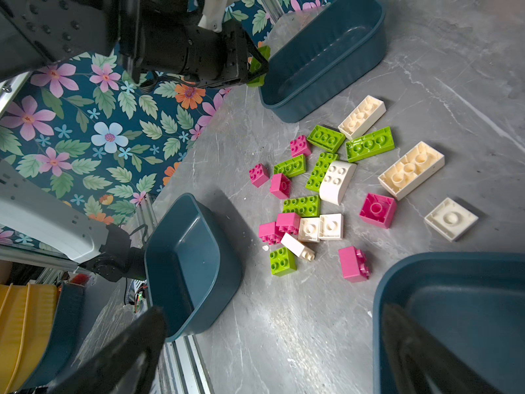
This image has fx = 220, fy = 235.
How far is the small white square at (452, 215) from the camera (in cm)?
21.4
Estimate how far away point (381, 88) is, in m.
0.364
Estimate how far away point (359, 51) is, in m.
0.350
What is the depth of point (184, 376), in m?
0.358
